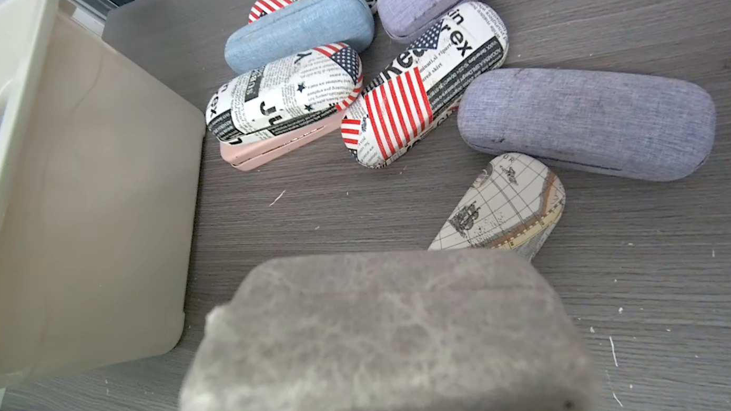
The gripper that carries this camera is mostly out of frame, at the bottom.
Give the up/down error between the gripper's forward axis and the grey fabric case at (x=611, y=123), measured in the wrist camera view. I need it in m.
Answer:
up: 0.033 metres
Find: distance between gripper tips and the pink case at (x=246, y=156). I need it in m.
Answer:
about 0.325 metres
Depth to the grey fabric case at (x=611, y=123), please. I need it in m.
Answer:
about 0.221 metres
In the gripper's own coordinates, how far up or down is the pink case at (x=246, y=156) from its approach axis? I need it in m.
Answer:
down: 0.031 metres
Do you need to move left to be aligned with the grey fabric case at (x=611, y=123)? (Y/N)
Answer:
N
